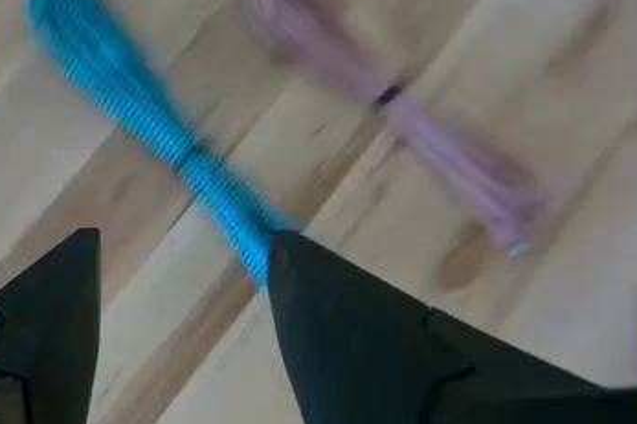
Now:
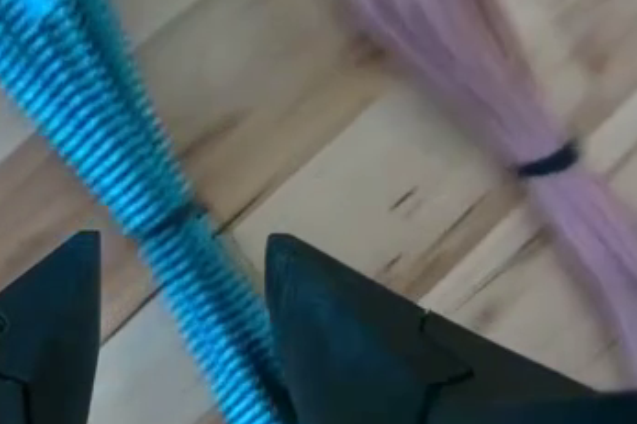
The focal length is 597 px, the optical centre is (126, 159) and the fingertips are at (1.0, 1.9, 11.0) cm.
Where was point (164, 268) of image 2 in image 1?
[194, 180]
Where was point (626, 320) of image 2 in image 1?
[460, 188]
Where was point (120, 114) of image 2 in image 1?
[160, 105]
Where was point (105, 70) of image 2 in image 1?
[146, 88]
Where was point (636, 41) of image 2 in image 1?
[431, 25]
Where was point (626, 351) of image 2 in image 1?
[464, 205]
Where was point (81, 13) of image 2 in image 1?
[129, 62]
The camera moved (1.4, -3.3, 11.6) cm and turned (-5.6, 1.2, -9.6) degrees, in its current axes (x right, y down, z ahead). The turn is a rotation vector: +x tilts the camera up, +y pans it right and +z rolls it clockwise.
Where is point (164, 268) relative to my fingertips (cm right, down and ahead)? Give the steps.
Match in image 1: (194, 180)
Lens distortion: small
With the camera's turn undone = (194, 180) rotated by (5.6, -1.2, 9.6) degrees = (182, 132)
Parallax in y = 132 - 268 = -136 px
Pixels from centre = 132 - 159 = -27 px
Depth = (focal length * move down - pixels from centre * move ahead) / parallax = (597 * (-3.3) - (-27) * 11.6) / (-136) = (-1970.1 - (-313.2)) / (-136) = -1656.9 / (-136) = 12.2 cm
Right of the camera = (x - centre x) * depth / focal length = (164 - 126) * 12.2 / 597 = 0.8 cm
Down from the camera = (y - centre y) * depth / focal length = (268 - 159) * 12.2 / 597 = 2.2 cm
Offset = (right, down, depth) - fingertips = (0.8, 2.2, 12.2) - (1.0, 1.9, 11.0) = (-0.2, 0.3, 1.2) cm
Would the fingertips close on that exact spot? maybe
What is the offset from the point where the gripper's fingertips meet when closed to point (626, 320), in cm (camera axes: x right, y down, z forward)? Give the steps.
Match in image 1: (460, 188)
Lens distortion: small
With the camera's turn undone = (460, 188) rotated by (5.6, -1.2, 9.6) degrees = (438, 183)
Parallax in x = 438 - 626 = -188 px
Pixels from centre = 438 - 126 = 312 px
Depth = (focal length * move right - pixels from centre * move ahead) / parallax = (597 * 1.4 - 312 * 11.6) / (-188) = (835.8 - 3619.2) / (-188) = -2783.4 / (-188) = 14.8 cm
Right of the camera ~ 12.6 cm
Down from the camera ~ 4.0 cm
Offset = (right, down, depth) - fingertips = (12.6, 4.0, 14.8) - (1.0, 1.9, 11.0) = (11.6, 2.1, 3.8) cm
Would the fingertips close on that exact spot? no
